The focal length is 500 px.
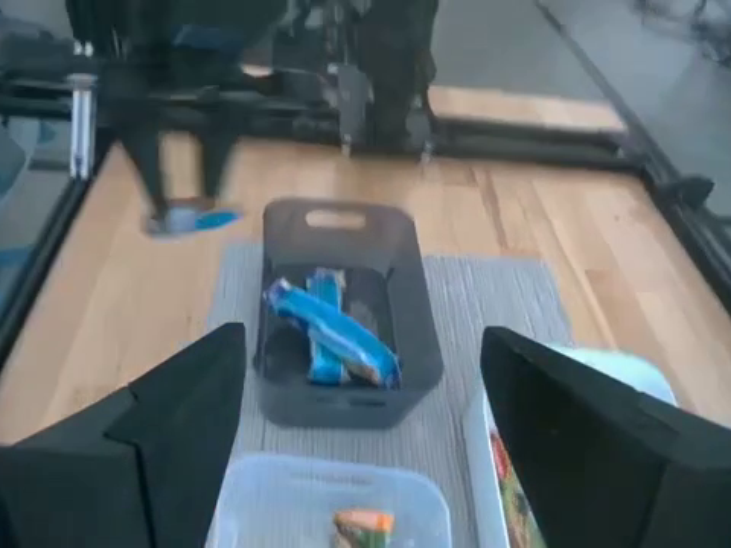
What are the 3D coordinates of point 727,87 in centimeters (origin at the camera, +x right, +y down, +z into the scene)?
(237.3, -123.3, 347.7)

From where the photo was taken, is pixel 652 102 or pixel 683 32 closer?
pixel 652 102

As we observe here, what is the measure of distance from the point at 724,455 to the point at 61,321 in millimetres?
484

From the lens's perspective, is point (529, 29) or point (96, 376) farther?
point (529, 29)

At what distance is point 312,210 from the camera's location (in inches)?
18.72

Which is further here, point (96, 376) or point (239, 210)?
point (239, 210)

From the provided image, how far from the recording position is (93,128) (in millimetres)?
562

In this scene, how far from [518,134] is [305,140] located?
0.31 m

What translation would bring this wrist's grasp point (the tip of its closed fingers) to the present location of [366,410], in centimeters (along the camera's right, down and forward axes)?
(0.0, 8.3, 25.7)

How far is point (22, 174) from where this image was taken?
1.03 m

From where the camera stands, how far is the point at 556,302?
0.55 meters

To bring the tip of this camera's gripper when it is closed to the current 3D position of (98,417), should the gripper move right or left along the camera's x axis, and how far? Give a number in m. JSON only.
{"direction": "left", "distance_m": 0.035}

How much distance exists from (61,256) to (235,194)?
0.20 meters

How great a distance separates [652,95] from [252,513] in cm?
366.4

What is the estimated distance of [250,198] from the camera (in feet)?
1.89

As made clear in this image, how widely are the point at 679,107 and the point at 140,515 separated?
149.80 inches

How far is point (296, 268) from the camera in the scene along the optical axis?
51.0 centimetres

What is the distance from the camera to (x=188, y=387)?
7.3 centimetres

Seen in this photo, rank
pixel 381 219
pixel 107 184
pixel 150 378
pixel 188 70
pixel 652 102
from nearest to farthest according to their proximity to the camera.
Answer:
pixel 150 378 < pixel 188 70 < pixel 381 219 < pixel 107 184 < pixel 652 102

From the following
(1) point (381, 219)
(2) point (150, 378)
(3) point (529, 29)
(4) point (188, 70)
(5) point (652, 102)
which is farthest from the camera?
(3) point (529, 29)

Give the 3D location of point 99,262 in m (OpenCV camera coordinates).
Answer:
(-0.271, -0.012, 0.476)

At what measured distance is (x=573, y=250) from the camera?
0.61m

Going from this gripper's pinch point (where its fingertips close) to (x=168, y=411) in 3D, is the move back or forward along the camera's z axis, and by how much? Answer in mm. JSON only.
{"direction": "back", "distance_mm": 44}

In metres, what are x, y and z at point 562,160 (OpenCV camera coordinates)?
(0.275, -0.160, 0.722)

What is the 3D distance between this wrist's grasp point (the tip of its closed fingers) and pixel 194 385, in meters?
0.04

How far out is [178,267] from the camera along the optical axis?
489mm

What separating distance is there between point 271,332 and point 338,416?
0.11 m
